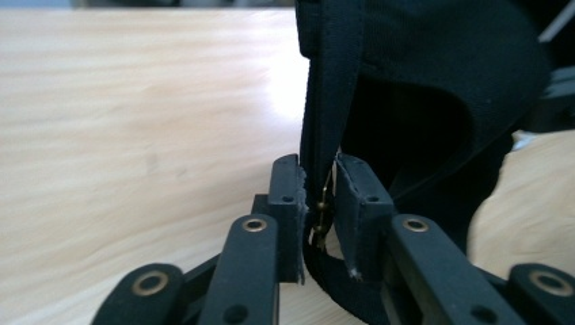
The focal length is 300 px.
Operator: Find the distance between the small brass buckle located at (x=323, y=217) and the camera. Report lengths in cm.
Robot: 9.7 cm.
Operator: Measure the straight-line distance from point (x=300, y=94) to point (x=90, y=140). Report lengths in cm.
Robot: 21.3 cm.
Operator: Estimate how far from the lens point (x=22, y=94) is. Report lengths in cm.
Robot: 26.3 cm.
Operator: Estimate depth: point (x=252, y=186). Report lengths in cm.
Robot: 24.4 cm.
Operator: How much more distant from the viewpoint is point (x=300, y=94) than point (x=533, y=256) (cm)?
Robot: 9.1 cm.
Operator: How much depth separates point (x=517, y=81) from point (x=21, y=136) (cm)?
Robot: 13.4 cm.
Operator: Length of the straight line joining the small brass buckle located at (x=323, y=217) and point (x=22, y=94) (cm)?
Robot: 31.1 cm.
